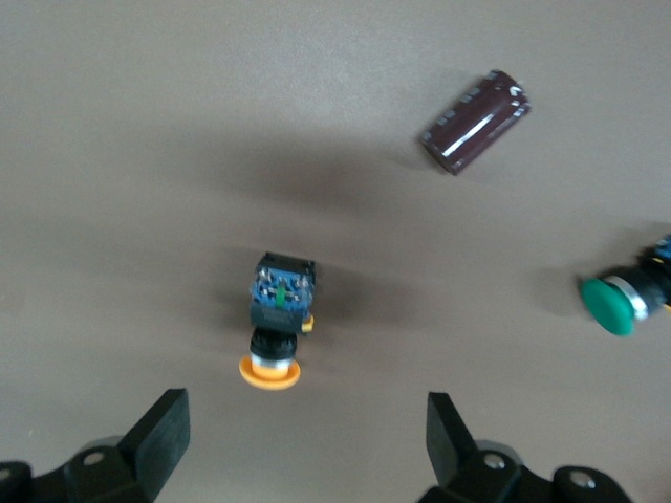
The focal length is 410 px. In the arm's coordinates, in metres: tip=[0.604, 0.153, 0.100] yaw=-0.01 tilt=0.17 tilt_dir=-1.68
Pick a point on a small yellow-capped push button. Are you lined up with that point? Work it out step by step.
Small yellow-capped push button: at (278, 316)
Where the gripper would land: (322, 297)
Offset right in the picture ≈ -0.025 m
Offset up in the picture ≈ 0.001 m
Picture right, in the arm's axes = (cos(yaw), sin(yaw)) = (cos(-0.01), sin(-0.01)) = (1.000, -0.010)
Picture up, in the arm's axes = (-sin(yaw), cos(yaw)) = (0.010, 1.000)
Move = offset right × picture right + offset up × picture up = -0.025 × (1.000, -0.010) + 0.001 × (0.010, 1.000) = (-0.025, 0.001) m
Goal = tip + move = (0.604, 0.153) + (-0.025, 0.001) = (0.579, 0.154) m
Distance to move = √((-0.025)² + 0.001²) = 0.025 m
Lined up (within 0.02 m)? 0.025 ≥ 0.02, so no
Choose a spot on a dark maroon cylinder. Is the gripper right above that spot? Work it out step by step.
Dark maroon cylinder: at (478, 119)
Where the gripper would land: (322, 297)
Offset right in the picture ≈ 0.084 m
Offset up in the picture ≈ 0.111 m
Picture right, in the arm's axes = (cos(yaw), sin(yaw)) = (cos(-0.01), sin(-0.01)) = (1.000, -0.010)
Picture up, in the arm's axes = (-sin(yaw), cos(yaw)) = (0.010, 1.000)
Move = offset right × picture right + offset up × picture up = 0.084 × (1.000, -0.010) + 0.111 × (0.010, 1.000) = (0.085, 0.110) m
Goal = tip + move = (0.604, 0.153) + (0.085, 0.110) = (0.689, 0.263) m
Distance to move = √(0.085² + 0.110²) = 0.139 m
Lined up (within 0.02 m)? 0.139 ≥ 0.02, so no
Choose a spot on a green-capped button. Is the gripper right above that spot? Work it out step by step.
Green-capped button: at (619, 299)
Where the gripper would land: (322, 297)
Offset right in the picture ≈ 0.177 m
Offset up in the picture ≈ 0.010 m
Picture right, in the arm's axes = (cos(yaw), sin(yaw)) = (cos(-0.01), sin(-0.01)) = (1.000, -0.010)
Picture up, in the arm's axes = (-sin(yaw), cos(yaw)) = (0.010, 1.000)
Move = offset right × picture right + offset up × picture up = 0.177 × (1.000, -0.010) + 0.010 × (0.010, 1.000) = (0.177, 0.008) m
Goal = tip + move = (0.604, 0.153) + (0.177, 0.008) = (0.781, 0.161) m
Distance to move = √(0.177² + 0.008²) = 0.177 m
Lined up (within 0.02 m)? 0.177 ≥ 0.02, so no
